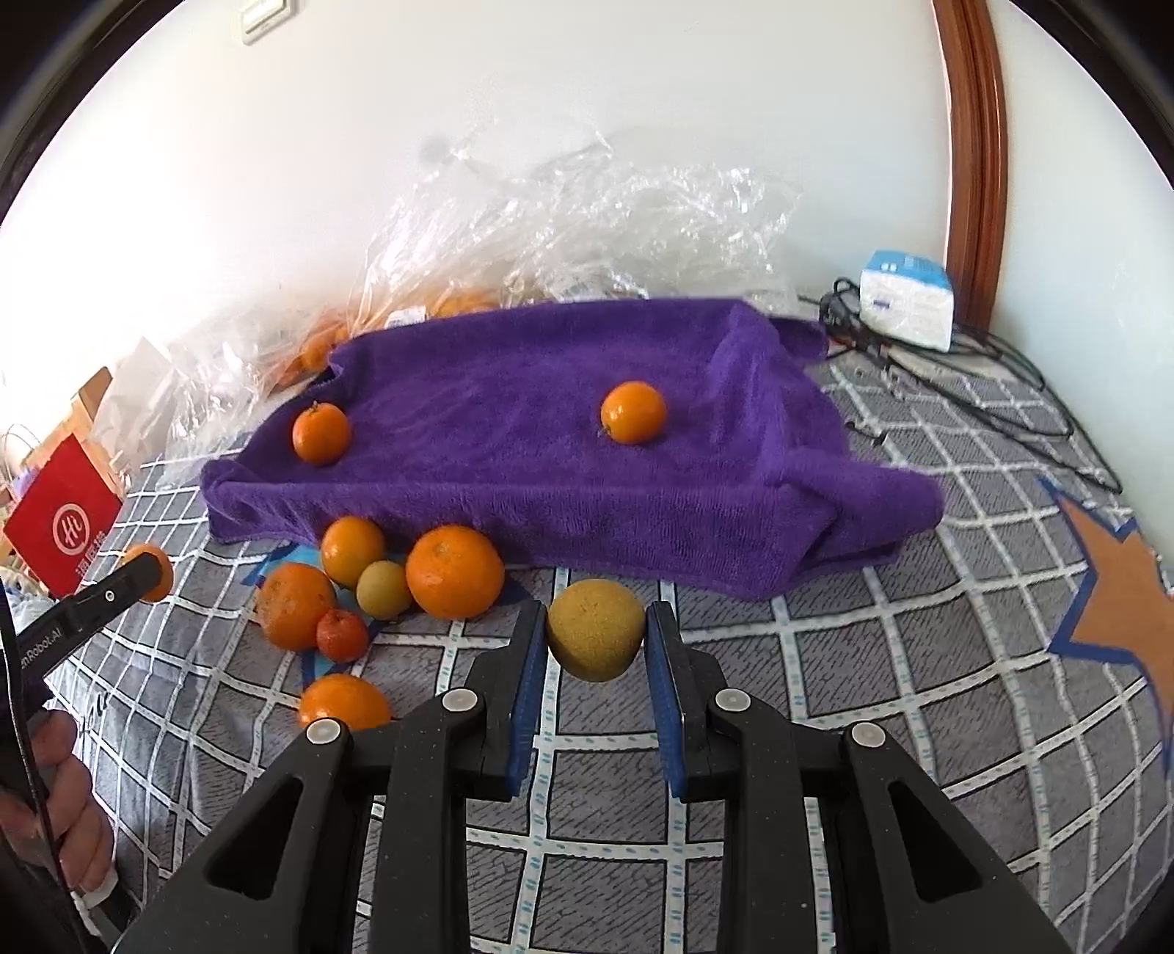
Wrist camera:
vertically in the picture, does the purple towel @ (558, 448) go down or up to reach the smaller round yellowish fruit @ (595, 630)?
down
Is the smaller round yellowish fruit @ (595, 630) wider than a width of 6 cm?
no
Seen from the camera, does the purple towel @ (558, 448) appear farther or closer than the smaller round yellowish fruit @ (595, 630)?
farther
